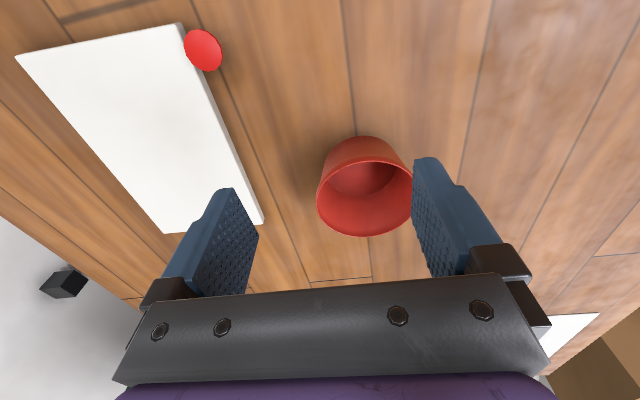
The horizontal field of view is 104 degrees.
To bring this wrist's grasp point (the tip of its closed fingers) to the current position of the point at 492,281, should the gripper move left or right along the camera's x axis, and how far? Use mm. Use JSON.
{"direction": "right", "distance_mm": 37}

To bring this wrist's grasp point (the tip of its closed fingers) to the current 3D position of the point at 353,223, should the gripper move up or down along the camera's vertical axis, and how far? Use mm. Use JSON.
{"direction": "down", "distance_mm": 23}

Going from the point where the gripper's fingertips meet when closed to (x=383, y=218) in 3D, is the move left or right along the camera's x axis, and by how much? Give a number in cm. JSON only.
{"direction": "right", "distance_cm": 6.0}

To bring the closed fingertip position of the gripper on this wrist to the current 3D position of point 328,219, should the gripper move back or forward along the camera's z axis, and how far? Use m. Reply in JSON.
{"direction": "forward", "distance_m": 0.111}

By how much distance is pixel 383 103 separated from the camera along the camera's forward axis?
21.6 cm

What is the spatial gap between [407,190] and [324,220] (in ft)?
0.268

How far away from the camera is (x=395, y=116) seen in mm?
223

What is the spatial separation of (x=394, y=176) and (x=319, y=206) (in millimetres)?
88

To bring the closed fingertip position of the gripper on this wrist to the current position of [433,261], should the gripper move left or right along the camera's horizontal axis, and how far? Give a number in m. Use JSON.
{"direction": "right", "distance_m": 0.042}

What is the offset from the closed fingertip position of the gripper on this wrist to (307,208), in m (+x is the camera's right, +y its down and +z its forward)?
(-0.018, 0.009, 0.167)

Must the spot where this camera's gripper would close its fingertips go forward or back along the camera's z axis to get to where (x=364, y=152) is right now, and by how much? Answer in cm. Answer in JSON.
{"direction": "forward", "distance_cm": 7.1}

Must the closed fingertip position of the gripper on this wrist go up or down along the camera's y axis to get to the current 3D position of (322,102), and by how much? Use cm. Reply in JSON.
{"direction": "up", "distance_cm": 8.4}

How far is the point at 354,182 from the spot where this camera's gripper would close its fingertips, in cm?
14.4

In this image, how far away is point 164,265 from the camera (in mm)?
382

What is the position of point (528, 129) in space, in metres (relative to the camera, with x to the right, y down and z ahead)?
(0.188, -0.064, 0.229)

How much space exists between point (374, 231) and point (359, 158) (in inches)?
3.42

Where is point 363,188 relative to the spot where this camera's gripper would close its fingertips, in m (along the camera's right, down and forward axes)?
(0.044, -0.014, 0.143)

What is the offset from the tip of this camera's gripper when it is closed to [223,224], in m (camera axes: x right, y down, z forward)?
(-0.046, 0.010, -0.020)

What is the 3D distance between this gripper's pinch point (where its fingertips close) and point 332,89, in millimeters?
121

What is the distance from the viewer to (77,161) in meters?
0.261
